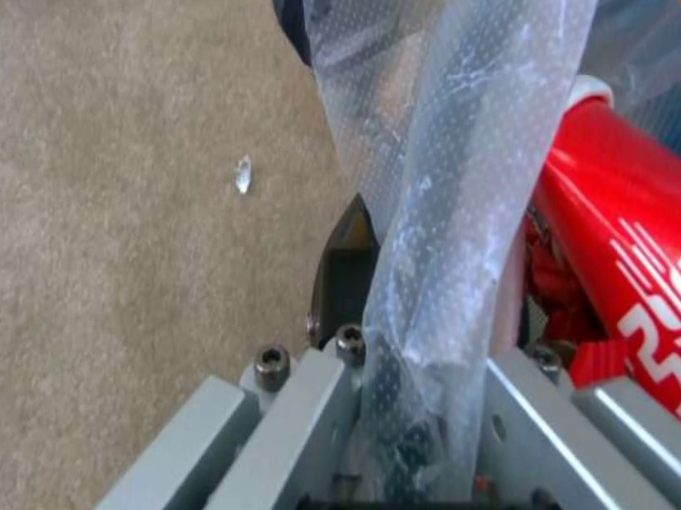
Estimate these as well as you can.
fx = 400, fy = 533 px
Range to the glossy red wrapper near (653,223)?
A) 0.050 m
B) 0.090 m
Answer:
B)
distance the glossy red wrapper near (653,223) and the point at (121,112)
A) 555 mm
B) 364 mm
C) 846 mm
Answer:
A)
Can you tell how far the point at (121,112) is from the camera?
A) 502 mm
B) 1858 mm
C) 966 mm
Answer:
A)
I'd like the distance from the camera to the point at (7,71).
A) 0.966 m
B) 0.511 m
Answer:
B)
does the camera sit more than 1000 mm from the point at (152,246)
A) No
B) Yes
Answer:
A)
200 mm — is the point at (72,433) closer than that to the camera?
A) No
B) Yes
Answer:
A)
